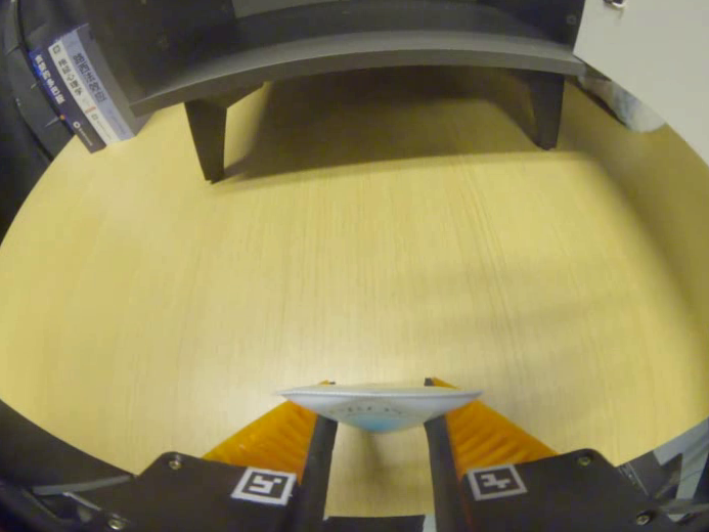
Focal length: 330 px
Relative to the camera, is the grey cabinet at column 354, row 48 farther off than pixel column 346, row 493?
yep
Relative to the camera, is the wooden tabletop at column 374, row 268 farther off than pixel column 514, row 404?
yep
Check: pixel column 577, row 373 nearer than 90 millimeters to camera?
nope
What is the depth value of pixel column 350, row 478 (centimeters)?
about 15.4 centimeters
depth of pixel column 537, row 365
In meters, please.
about 0.168 meters
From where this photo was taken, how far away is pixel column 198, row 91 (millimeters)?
about 181 millimeters
